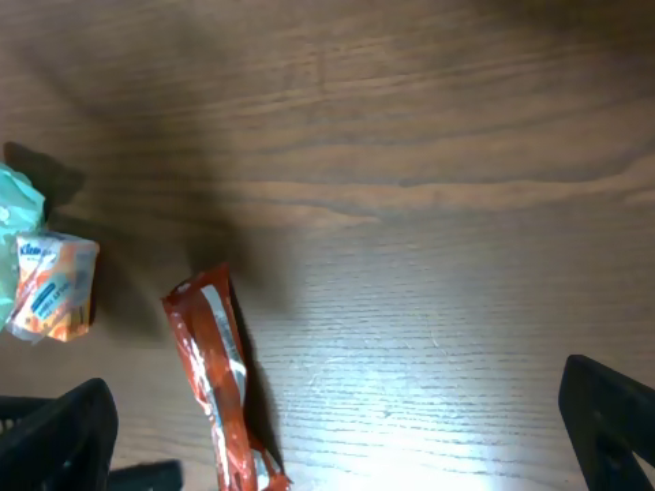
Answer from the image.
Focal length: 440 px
[request] Please report the distance between the lens and the small orange packet @ [53, 285]. (Unit: centimetres)
[reply] approximately 31.0 cm
[request] Estimate how far the small orange packet @ [53, 285] lies from the teal packet @ [8, 233] in the physical scene. (Unit: centimetres)
[reply] approximately 4.9 cm
[request] What distance separates the teal packet @ [8, 233] from the camera (centimetres)?
[reply] approximately 31.0 cm
[request] Give me the depth of the spot at pixel [506, 123]. (Unit: centimetres)
[reply] approximately 25.5 cm
[request] Estimate depth: the spot at pixel [335, 167]. (Unit: centimetres)
[reply] approximately 28.2 cm
[request] Let me know the depth of the spot at pixel [429, 165]. (Unit: centimetres)
[reply] approximately 26.8 cm
[request] Estimate how far from the lens the spot at pixel [62, 332] is. (Unit: centimetres)
[reply] approximately 31.6 cm
[request] Tell me the distance between the spot at pixel [62, 332] and the spot at pixel [15, 201]. (Unit: centimetres)
[reply] approximately 9.8 cm
